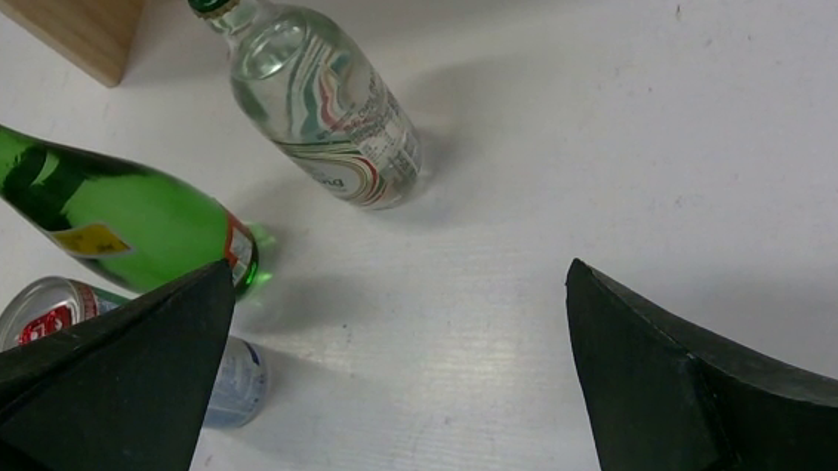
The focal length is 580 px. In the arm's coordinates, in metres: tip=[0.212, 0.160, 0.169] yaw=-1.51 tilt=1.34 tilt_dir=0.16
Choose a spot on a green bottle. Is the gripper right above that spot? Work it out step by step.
Green bottle: at (111, 212)
Spot straight below the gripper: (538, 378)
Gap right in the image ≈ -0.175 m
Gap up in the image ≈ 0.069 m
Image right, in the arm's axes = (cos(yaw), sin(yaw)) = (cos(-1.51), sin(-1.51)) = (0.061, -0.998)
Image up, in the arm's axes = (-sin(yaw), cos(yaw)) = (0.998, 0.061)
Move = gap right × image right + gap up × image up = -0.175 × (0.061, -0.998) + 0.069 × (0.998, 0.061) = (0.058, 0.179) m
New position = tip + move = (0.212, 0.160) + (0.058, 0.179) = (0.270, 0.339) m
Length of the move = √(0.058² + 0.179²) = 0.188 m
Lined up (within 0.02 m)? 0.188 ≥ 0.02, so no
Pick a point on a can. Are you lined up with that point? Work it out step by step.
Can: at (236, 379)
Spot straight below the gripper: (538, 378)
Gap right in the image ≈ -0.157 m
Gap up in the image ≈ 0.003 m
Image right, in the arm's axes = (cos(yaw), sin(yaw)) = (cos(-1.51), sin(-1.51)) = (0.061, -0.998)
Image up, in the arm's axes = (-sin(yaw), cos(yaw)) = (0.998, 0.061)
Move = gap right × image right + gap up × image up = -0.157 × (0.061, -0.998) + 0.003 × (0.998, 0.061) = (-0.007, 0.157) m
New position = tip + move = (0.212, 0.160) + (-0.007, 0.157) = (0.205, 0.317) m
Length of the move = √((-0.007)² + 0.157²) = 0.157 m
Lined up (within 0.02 m)? 0.157 ≥ 0.02, so no
